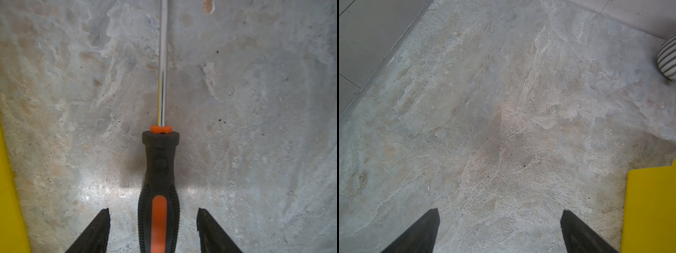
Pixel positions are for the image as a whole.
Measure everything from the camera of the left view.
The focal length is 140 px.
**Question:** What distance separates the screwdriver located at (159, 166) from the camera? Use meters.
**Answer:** 0.090 meters

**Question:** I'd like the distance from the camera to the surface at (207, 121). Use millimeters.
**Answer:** 109 millimeters

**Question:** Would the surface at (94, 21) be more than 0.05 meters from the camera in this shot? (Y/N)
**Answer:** Y

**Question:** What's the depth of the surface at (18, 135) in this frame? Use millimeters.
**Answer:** 99 millimeters

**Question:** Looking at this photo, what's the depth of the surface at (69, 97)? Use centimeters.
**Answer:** 9.8 centimeters

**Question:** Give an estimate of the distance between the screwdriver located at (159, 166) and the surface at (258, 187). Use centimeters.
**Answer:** 8.8 centimeters

